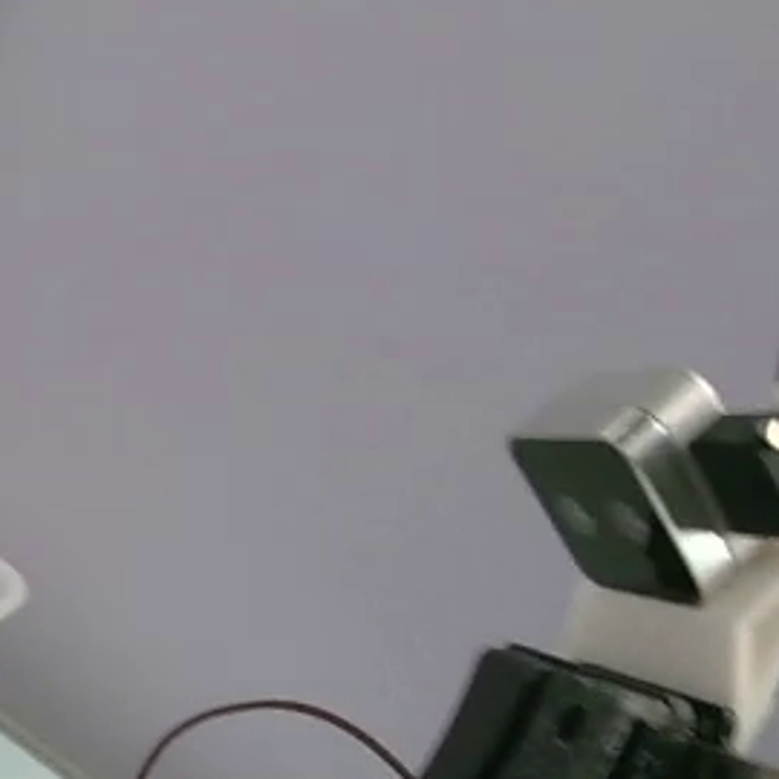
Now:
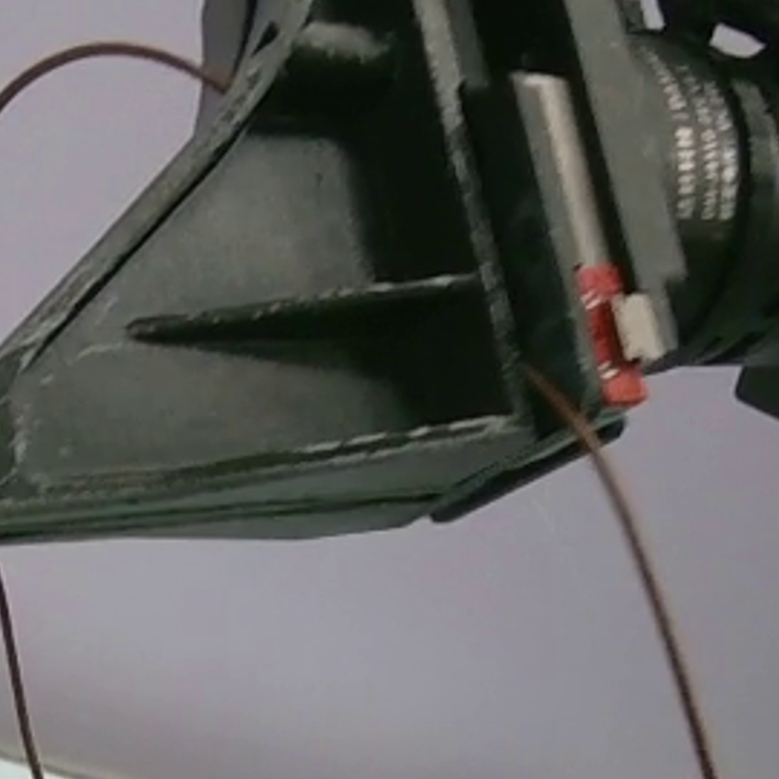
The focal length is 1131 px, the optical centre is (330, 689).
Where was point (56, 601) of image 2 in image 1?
[156, 651]
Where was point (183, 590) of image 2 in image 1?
[274, 684]
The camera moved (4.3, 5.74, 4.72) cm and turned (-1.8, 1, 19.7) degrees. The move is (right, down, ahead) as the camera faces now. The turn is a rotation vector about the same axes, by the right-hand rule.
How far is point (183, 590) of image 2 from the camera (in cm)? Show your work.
In image 1: (274, 684)
Lens distortion: small
Corrected for the turn = (274, 684) rotated by (1.8, -1, -19.7) degrees = (250, 672)
Disparity in y = 672 - 590 = 82 px
Pixels from centre = 672 - 689 = -17 px
Depth = (focal length × move down - pixels from centre × move ahead) / disparity = (1131 × 5.74 - (-17) × 4.72) / 82 = (6491.94 - (-80.24)) / 82 = 6572.18 / 82 = 80.1 cm
